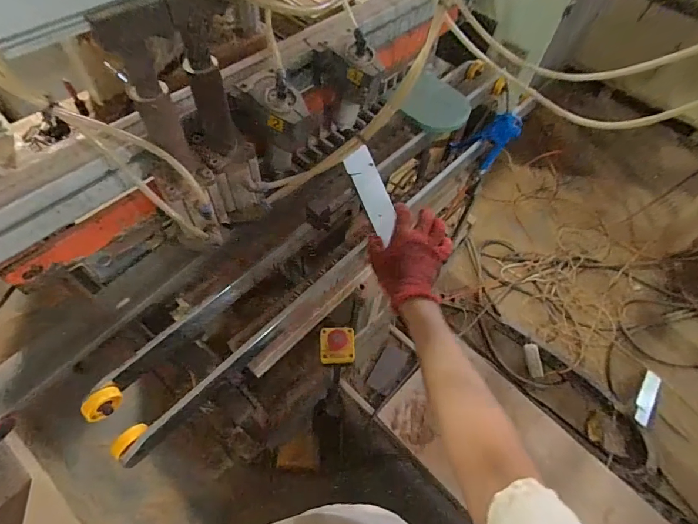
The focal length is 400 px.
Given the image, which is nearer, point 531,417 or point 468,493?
point 468,493

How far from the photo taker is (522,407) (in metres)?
1.179

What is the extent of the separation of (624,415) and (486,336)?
52.7 cm

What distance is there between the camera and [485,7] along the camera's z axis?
1673 mm

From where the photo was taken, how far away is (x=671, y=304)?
1697 millimetres

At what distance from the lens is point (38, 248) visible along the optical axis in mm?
481

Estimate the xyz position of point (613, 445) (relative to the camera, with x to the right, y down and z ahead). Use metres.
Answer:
(0.922, 0.639, 1.389)

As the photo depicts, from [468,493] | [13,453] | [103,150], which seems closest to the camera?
[468,493]

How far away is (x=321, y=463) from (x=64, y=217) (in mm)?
1081

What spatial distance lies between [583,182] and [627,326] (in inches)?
29.39

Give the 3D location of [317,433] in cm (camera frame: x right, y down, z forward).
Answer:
(-10.1, 55.5, 128.8)

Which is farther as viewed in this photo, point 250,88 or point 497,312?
point 497,312

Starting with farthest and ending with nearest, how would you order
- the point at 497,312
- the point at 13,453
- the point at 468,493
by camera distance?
1. the point at 497,312
2. the point at 13,453
3. the point at 468,493

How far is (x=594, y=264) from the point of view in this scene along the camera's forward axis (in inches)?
69.35

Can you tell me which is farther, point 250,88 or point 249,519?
point 249,519

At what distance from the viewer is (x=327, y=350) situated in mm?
795

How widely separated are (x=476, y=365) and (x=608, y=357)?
693mm

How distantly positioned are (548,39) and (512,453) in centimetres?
170.6

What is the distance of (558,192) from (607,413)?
106.7 centimetres

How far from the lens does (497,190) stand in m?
2.021

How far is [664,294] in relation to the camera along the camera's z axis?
1.729 m

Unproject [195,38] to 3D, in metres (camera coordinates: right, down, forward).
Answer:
(-0.154, -0.225, 0.401)

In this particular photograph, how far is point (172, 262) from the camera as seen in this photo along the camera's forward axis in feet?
2.241
